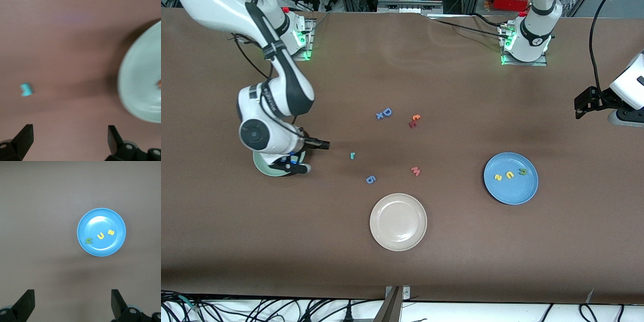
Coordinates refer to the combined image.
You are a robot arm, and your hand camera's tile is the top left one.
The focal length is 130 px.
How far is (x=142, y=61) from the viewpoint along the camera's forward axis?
0.223 metres

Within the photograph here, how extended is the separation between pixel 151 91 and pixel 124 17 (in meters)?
0.147

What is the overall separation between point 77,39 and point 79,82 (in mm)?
78

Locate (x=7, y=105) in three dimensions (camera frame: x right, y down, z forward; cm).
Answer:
(-15.4, 5.4, 27.3)

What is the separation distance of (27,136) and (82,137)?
206 millimetres

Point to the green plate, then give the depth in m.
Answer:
(153,84), 0.243 m

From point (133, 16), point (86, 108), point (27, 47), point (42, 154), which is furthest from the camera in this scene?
point (42, 154)

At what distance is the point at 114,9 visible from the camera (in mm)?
193

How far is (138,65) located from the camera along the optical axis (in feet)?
0.743

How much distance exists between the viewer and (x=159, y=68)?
0.229 meters

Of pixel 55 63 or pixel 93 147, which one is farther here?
pixel 93 147

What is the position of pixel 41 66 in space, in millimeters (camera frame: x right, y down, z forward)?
(-71, -25, 235)

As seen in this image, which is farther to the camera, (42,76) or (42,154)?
(42,154)

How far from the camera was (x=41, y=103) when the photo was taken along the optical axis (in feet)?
0.883

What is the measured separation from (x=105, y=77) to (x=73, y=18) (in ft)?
0.376

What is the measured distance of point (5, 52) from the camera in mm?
224

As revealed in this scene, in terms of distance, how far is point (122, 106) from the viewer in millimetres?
271

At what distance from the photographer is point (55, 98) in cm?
26.3
